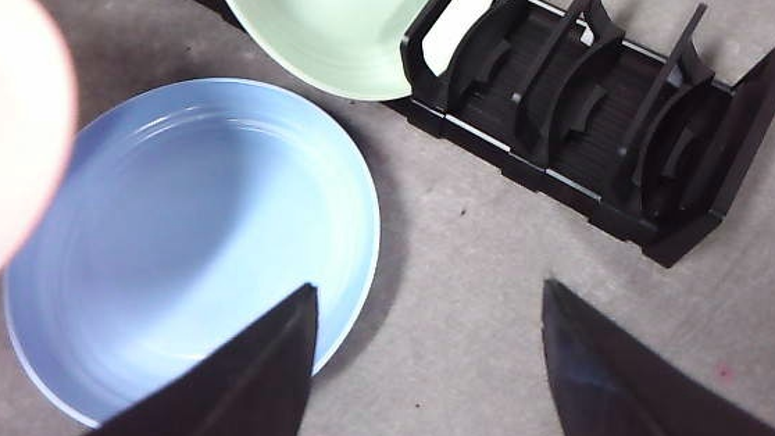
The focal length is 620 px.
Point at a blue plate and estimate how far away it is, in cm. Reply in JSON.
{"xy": [181, 239], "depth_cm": 35.9}
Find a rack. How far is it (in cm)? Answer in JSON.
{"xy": [611, 127], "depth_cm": 38.1}
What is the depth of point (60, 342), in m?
0.324
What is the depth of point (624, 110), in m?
0.386
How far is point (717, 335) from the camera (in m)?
0.333
